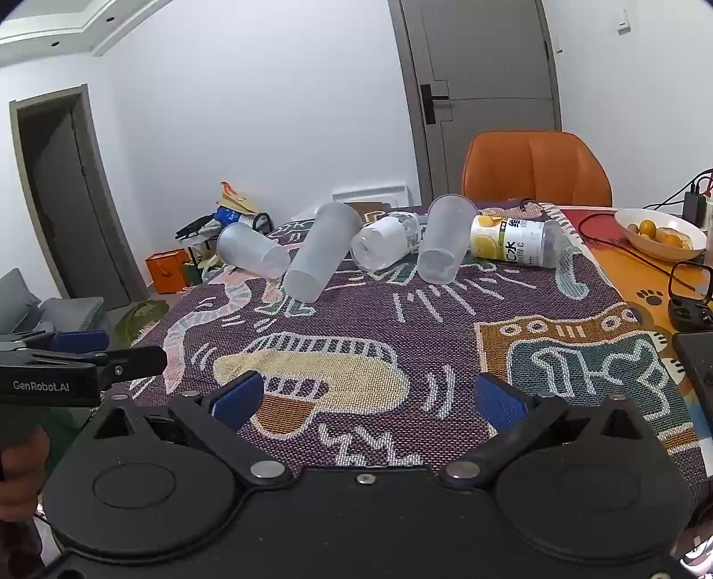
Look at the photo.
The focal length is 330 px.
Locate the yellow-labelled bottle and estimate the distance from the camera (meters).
(512, 242), 0.40 metres

